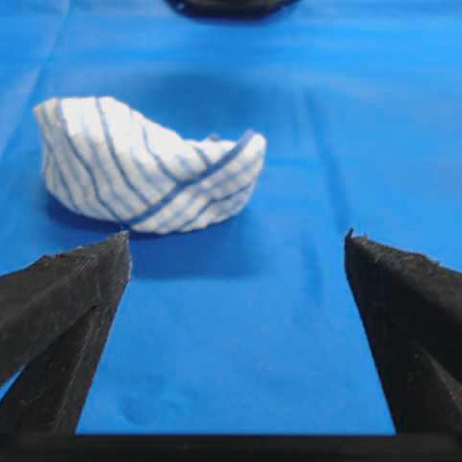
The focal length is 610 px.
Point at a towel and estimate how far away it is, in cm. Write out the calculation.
Pixel: (116, 167)
Endpoints: (43, 145), (251, 194)
Apparent size = sqrt((251 - 43)^2 + (194 - 145)^2) = 214 px
Real size: about 15.3 cm
Depth = focal length * real size / apparent size = 610 * 15.3 / 214 = 43.6 cm
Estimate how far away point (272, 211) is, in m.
0.472
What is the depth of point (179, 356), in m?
0.374
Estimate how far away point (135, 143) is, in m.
0.434
